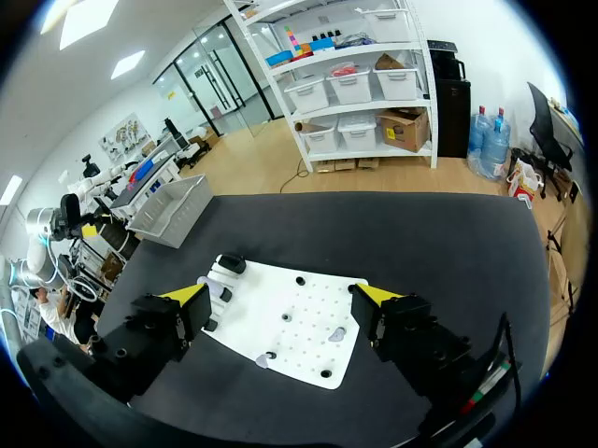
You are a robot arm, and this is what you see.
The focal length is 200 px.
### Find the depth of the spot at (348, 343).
8.0 in

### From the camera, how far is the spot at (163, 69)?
108.0 in

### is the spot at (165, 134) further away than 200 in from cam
no

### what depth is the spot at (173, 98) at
133.4 in

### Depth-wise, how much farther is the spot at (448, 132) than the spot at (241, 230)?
25.9 in

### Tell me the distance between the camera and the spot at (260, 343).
9.5 in

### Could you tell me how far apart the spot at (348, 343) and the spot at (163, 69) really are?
200.7 in

